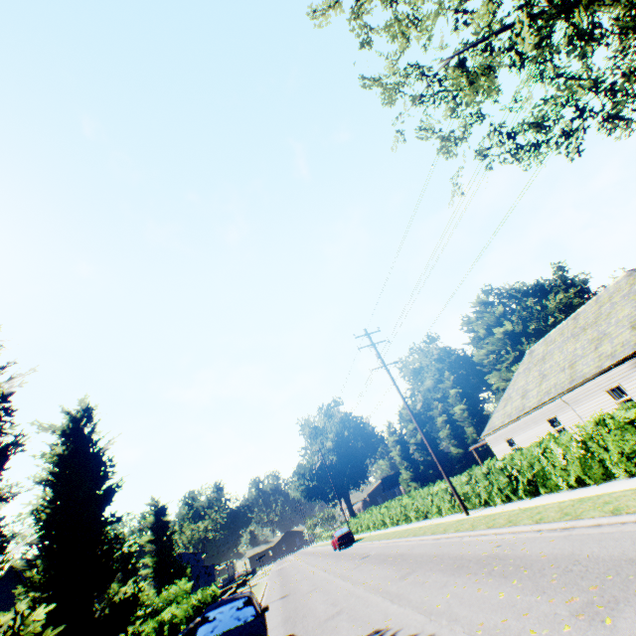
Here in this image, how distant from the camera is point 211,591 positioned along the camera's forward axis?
85.3 ft

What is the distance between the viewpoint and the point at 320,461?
65.3 meters

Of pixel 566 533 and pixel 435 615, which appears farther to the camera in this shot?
pixel 566 533

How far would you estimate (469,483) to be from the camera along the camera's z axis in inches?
658

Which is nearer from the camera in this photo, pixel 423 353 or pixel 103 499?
pixel 103 499

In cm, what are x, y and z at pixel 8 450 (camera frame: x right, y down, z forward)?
(-764, 328, 785)

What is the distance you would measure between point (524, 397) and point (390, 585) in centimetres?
1981

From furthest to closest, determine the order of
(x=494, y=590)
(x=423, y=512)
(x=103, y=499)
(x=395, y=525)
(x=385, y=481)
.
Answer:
(x=385, y=481)
(x=395, y=525)
(x=423, y=512)
(x=103, y=499)
(x=494, y=590)

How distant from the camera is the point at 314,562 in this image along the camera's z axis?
31047 mm

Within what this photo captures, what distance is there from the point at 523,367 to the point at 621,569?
25576 millimetres

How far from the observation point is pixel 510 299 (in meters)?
76.6

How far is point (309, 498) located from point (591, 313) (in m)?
61.7

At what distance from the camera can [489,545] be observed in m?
9.77

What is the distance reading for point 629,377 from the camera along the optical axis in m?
16.9

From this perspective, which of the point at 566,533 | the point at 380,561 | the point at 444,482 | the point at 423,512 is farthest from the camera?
the point at 423,512

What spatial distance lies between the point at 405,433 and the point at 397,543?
2303 inches

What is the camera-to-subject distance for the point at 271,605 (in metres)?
17.6

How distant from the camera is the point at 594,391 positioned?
1869 centimetres

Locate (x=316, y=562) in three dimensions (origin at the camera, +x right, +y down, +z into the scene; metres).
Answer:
(-0.14, 23.18, 30.09)

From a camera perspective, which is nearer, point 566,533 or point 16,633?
point 16,633

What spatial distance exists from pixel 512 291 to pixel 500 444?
63.0 m

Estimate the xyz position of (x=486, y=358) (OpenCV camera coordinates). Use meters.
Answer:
(29.66, 7.09, 56.00)

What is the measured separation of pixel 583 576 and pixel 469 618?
6.84 feet
